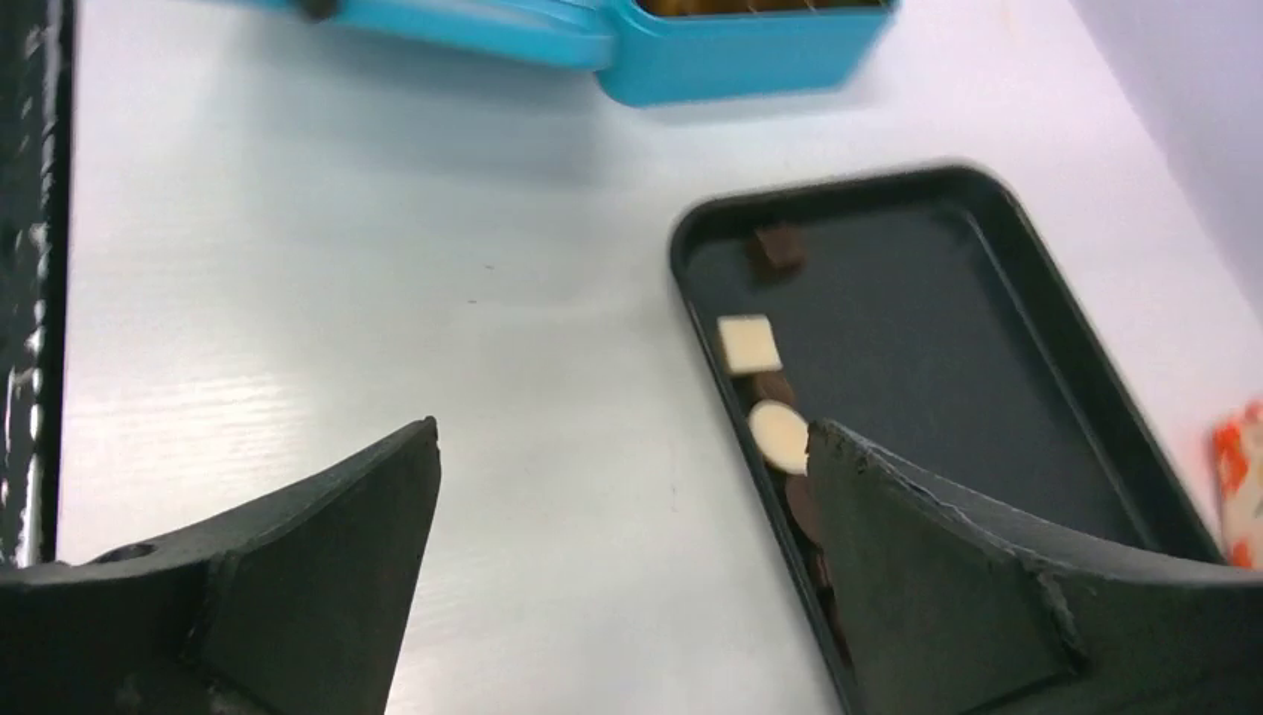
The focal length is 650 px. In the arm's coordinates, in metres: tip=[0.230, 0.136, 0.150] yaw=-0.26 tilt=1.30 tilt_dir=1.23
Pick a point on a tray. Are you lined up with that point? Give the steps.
Tray: pixel (936, 341)
Going straight down, the gripper lands at: (536, 524)
Gap right in the picture ~ 0.228 m
Gap up in the picture ~ 0.112 m
Picture right, in the arm's axes = (cos(yaw), sin(yaw)) = (cos(-0.26), sin(-0.26)) = (0.966, -0.257)
Picture up, in the arm's axes = (-sin(yaw), cos(yaw)) = (0.257, 0.966)
Move = gap right * picture right + gap up * picture up = 0.228 * (0.966, -0.257) + 0.112 * (0.257, 0.966) = (0.249, 0.050) m
New position = tip + move = (0.230, 0.136) + (0.249, 0.050) = (0.479, 0.186) m
Distance to move = sqrt(0.249**2 + 0.050**2) = 0.254 m
Lined up (within 0.02 m)? 0.254 >= 0.02, so no
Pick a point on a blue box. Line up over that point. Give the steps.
Blue box: pixel (660, 60)
Going straight down, the gripper lands at: (536, 524)
Gap right in the picture ~ 0.049 m
Gap up in the picture ~ 0.242 m
Picture right, in the arm's axes = (cos(yaw), sin(yaw)) = (cos(-0.26), sin(-0.26)) = (0.966, -0.257)
Picture up, in the arm's axes = (-sin(yaw), cos(yaw)) = (0.257, 0.966)
Move = gap right * picture right + gap up * picture up = 0.049 * (0.966, -0.257) + 0.242 * (0.257, 0.966) = (0.110, 0.221) m
New position = tip + move = (0.230, 0.136) + (0.110, 0.221) = (0.340, 0.357) m
Distance to move = sqrt(0.110**2 + 0.221**2) = 0.247 m
Already lined up (within 0.02 m)? 0.247 >= 0.02, so no
